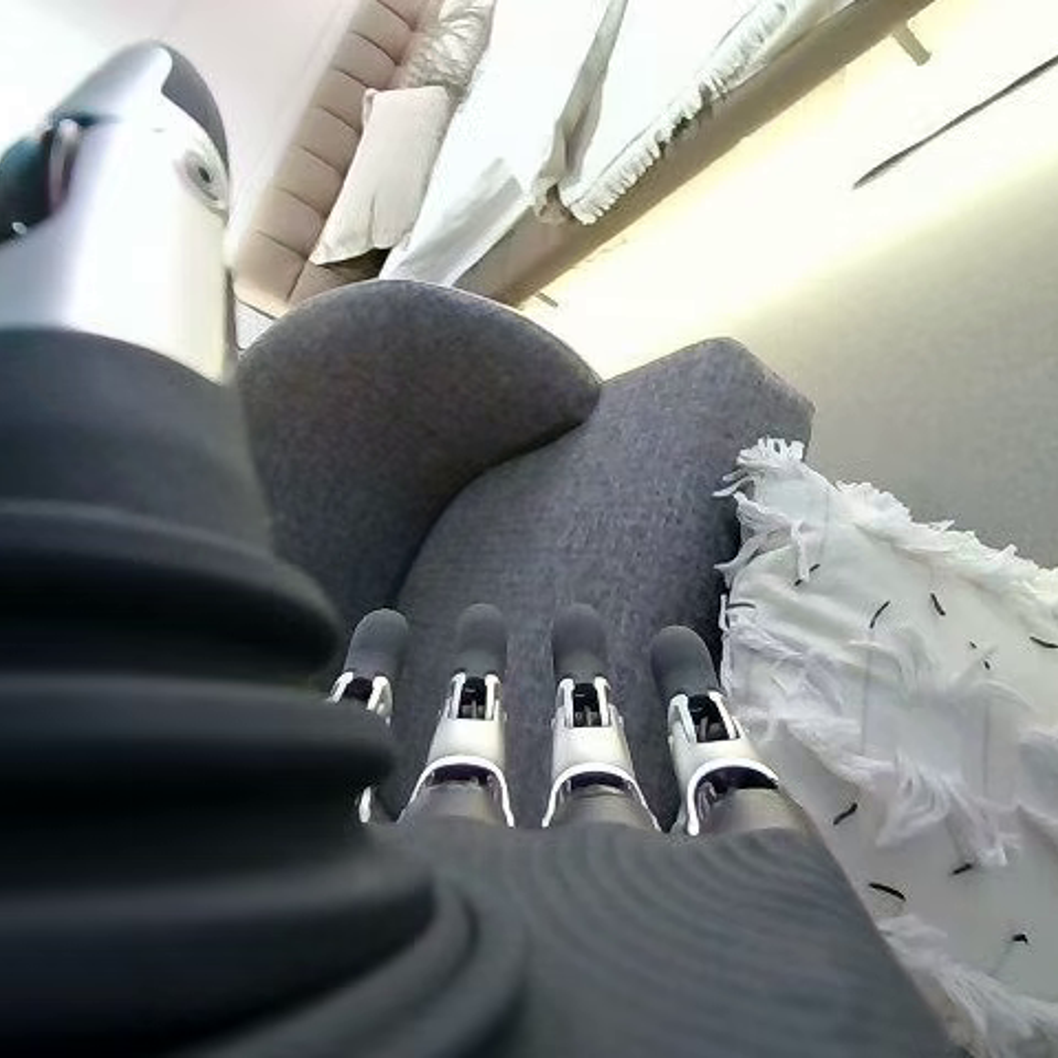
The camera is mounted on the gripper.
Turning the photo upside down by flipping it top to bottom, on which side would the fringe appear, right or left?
right
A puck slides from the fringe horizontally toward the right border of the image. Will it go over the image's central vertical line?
no
